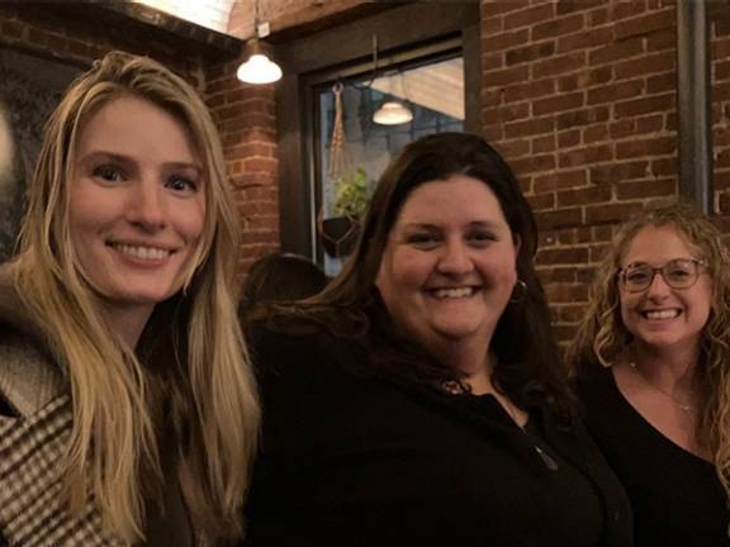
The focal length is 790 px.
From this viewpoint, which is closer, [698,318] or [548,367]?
[548,367]

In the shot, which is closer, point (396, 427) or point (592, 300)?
point (396, 427)

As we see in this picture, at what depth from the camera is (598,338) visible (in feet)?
7.32

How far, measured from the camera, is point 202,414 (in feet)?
4.23

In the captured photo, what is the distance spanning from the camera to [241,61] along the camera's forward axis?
486 centimetres

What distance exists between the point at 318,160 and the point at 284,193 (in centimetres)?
29

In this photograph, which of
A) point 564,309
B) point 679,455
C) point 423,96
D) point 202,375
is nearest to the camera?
point 202,375

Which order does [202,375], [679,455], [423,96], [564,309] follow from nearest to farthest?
1. [202,375]
2. [679,455]
3. [564,309]
4. [423,96]

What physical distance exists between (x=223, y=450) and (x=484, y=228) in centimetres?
64

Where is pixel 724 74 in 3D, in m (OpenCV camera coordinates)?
(1.44, -0.80, 3.17)

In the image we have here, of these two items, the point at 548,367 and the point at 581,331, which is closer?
the point at 548,367

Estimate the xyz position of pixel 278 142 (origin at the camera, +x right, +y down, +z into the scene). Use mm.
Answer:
(-540, -816, 4876)

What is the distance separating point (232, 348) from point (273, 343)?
0.44 feet

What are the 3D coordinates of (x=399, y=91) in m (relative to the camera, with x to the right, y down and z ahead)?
(0.20, -1.05, 4.52)

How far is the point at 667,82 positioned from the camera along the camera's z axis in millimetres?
3270

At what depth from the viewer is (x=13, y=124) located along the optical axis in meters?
3.88

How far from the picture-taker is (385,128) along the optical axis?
457 cm

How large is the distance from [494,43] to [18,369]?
10.5ft

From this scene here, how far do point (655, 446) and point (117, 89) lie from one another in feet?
4.99

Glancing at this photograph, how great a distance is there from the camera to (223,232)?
4.26 ft

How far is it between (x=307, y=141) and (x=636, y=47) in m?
2.12

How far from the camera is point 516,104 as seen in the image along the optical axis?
3.69 meters

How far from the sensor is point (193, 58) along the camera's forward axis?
497cm
